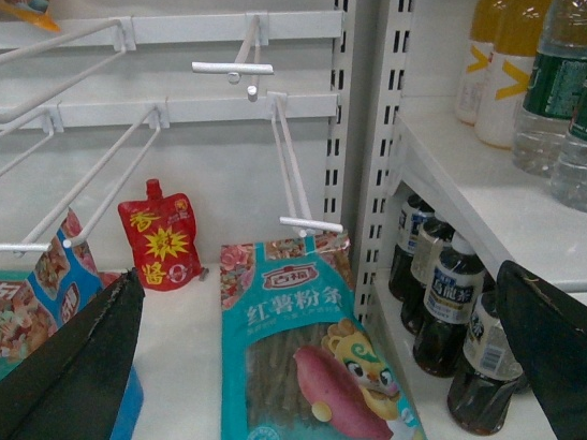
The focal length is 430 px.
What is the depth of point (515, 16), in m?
0.421
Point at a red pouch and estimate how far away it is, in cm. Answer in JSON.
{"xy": [159, 224], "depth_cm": 59.5}
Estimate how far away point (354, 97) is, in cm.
60.4
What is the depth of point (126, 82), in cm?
53.2
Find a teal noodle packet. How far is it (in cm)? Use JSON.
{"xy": [305, 376], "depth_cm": 45.1}
